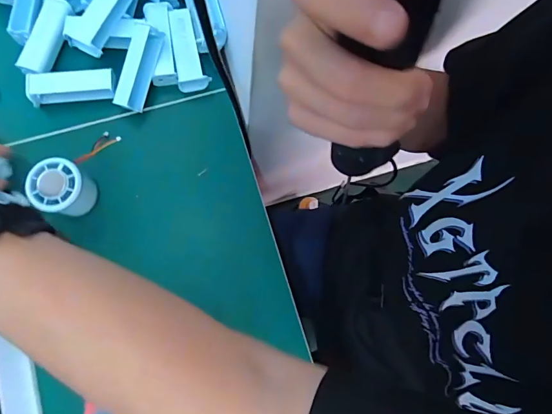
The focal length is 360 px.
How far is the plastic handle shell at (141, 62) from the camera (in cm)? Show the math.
Edges: (151, 26), (126, 110)
True span ≈ 10.4 cm
Span in pixels = √((151 − 126)² + (110 − 26)²) = 88 px
Depth = focal length × true span / span in pixels = 360 × 10.4 / 88 = 42.5 cm
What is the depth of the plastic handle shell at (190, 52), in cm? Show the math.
Edges: (183, 8), (195, 92)
True span ≈ 10.9 cm
Span in pixels = √((195 − 183)² + (92 − 8)²) = 85 px
Depth = focal length × true span / span in pixels = 360 × 10.9 / 85 = 46.2 cm
